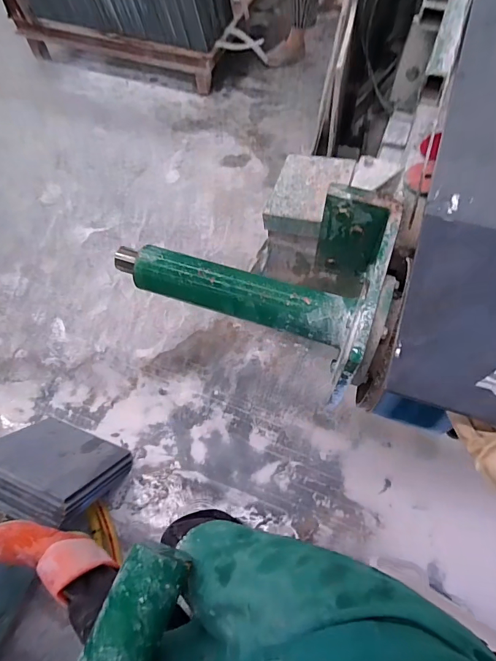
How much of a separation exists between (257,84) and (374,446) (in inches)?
68.35

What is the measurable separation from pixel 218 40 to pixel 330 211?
5.027ft

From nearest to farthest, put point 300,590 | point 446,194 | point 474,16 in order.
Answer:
point 300,590 → point 446,194 → point 474,16

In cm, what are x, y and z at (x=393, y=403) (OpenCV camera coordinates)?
(22.7, 11.6, 60.2)

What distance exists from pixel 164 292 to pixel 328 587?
0.546 m

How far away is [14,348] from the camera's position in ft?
4.524

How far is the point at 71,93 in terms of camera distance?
6.373 feet

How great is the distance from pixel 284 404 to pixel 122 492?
1.853 ft

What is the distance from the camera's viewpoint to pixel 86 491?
39.34 inches

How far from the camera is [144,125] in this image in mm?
1847

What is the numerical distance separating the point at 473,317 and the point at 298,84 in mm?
1779

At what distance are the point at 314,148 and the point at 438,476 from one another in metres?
1.375

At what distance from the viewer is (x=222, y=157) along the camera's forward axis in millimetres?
1783

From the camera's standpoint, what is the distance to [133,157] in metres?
1.779

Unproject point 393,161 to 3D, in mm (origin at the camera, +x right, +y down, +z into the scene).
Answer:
(428, -490, 1194)

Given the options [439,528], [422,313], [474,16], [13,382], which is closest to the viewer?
[422,313]

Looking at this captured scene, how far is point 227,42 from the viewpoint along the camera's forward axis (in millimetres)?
1857

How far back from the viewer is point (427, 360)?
0.504 meters

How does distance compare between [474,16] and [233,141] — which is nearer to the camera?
[474,16]

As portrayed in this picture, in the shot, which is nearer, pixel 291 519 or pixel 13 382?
pixel 291 519

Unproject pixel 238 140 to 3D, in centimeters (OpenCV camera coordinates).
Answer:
(-4.3, -83.7, 182.2)

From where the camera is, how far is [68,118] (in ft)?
6.102

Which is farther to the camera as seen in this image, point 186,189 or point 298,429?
point 186,189
